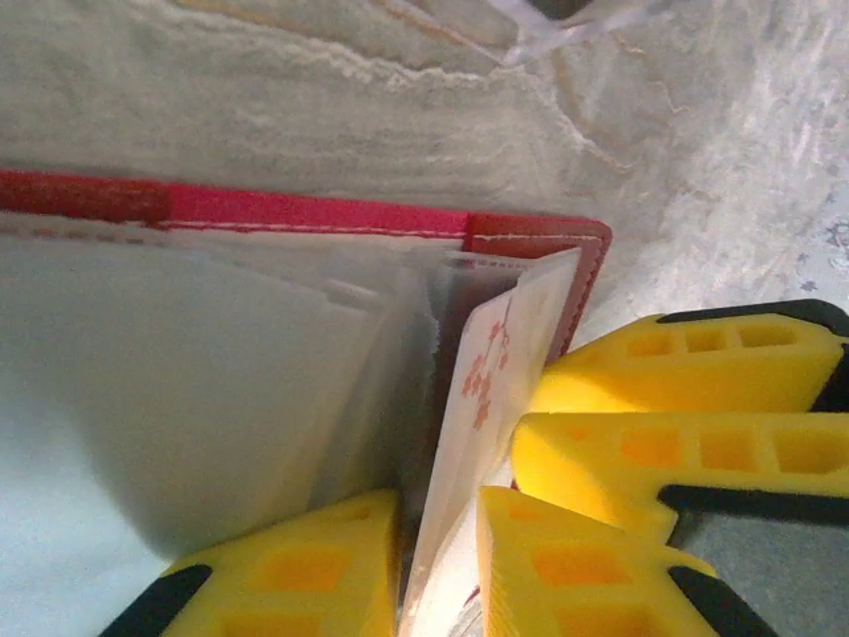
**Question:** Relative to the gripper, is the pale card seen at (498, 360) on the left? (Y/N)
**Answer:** N

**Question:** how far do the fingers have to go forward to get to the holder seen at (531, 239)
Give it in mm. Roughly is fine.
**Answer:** 28 millimetres

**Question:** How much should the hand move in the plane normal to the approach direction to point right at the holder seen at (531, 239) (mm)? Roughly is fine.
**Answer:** right: 18 millimetres and up: 42 millimetres

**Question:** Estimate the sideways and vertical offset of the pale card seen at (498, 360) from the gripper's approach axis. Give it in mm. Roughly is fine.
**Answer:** right: 11 millimetres and up: 24 millimetres

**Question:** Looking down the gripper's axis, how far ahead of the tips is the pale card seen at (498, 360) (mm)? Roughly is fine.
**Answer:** 14 millimetres

